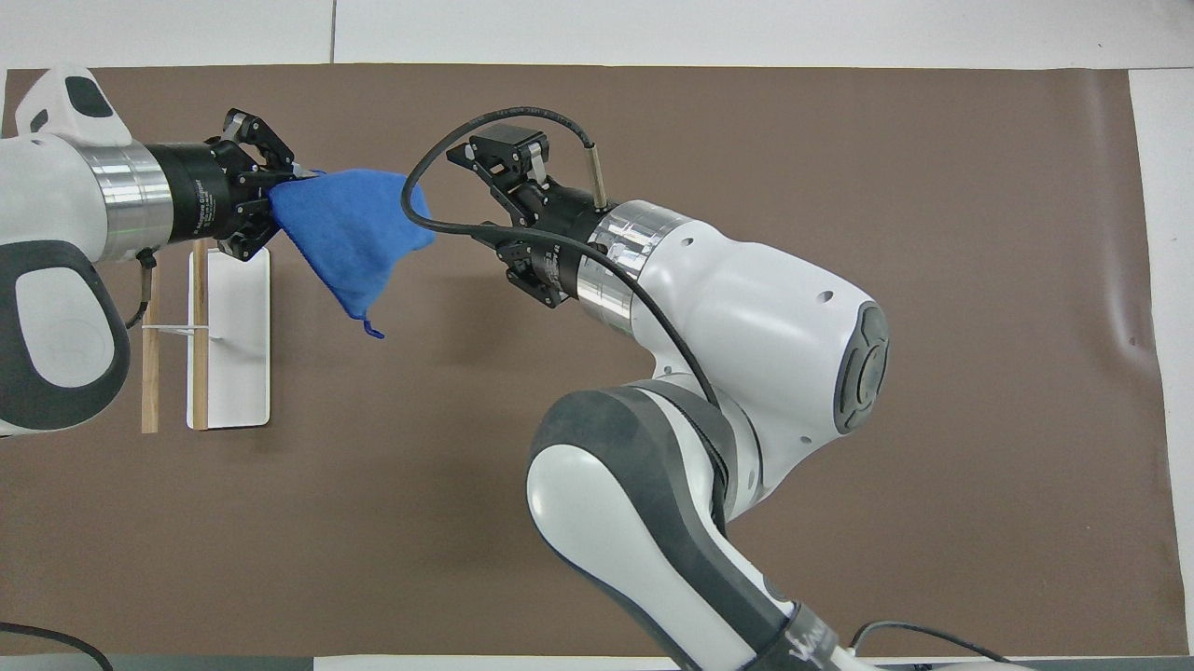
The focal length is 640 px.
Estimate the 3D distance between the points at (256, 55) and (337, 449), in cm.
57.2
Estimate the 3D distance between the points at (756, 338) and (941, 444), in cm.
65.2
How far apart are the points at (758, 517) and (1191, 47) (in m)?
0.902
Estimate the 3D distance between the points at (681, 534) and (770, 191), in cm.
68.8
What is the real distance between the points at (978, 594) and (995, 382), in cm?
27.3
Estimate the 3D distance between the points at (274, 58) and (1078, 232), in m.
1.146
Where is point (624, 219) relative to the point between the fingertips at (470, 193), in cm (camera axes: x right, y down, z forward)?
12.3, 4.8, -14.1
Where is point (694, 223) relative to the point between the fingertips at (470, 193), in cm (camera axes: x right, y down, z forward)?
16.6, 5.1, -14.5
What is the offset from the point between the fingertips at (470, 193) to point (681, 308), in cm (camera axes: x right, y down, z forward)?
15.3, 10.5, -17.9
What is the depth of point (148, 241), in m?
0.437
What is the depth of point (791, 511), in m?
0.836
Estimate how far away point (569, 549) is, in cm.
31.7
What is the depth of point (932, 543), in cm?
82.1
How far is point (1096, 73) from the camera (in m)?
0.891
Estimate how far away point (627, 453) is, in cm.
30.0
